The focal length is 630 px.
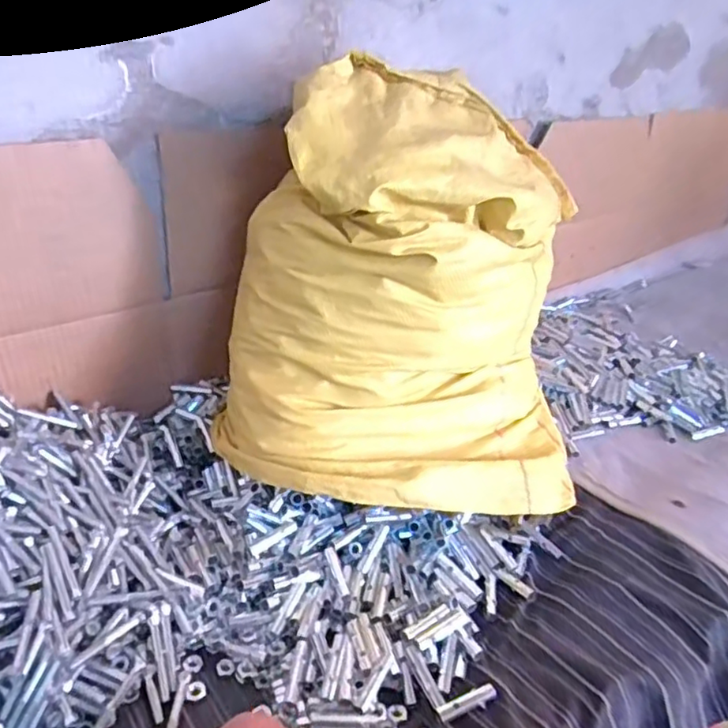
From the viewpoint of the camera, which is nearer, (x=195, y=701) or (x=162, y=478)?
(x=195, y=701)

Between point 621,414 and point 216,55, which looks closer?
point 216,55

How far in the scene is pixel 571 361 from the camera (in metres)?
0.819

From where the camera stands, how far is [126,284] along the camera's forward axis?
22.86 inches

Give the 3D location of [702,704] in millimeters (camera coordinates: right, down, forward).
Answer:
(265, 267, 489)

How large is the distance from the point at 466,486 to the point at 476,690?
0.545ft

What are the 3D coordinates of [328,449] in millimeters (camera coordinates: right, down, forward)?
(-30, 73, 530)

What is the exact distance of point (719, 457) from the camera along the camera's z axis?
70.8 centimetres

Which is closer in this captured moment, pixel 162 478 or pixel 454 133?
pixel 454 133

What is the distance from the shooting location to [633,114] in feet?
3.050

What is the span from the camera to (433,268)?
0.483 m

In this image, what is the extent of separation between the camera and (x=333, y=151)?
1.533 ft

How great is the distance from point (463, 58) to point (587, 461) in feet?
1.538

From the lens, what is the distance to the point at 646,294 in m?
1.086

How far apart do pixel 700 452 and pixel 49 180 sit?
0.719m

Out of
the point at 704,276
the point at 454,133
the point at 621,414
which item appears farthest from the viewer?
the point at 704,276

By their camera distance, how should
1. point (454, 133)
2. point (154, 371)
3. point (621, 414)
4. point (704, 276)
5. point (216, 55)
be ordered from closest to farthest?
1. point (454, 133)
2. point (216, 55)
3. point (154, 371)
4. point (621, 414)
5. point (704, 276)

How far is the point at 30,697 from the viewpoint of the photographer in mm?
390

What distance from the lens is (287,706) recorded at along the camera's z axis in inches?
16.42

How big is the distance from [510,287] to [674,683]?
0.330m

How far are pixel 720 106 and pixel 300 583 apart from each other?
1039 mm

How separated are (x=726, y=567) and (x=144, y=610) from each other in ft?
1.622

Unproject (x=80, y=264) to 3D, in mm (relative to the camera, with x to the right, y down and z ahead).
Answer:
(-246, -87, 543)
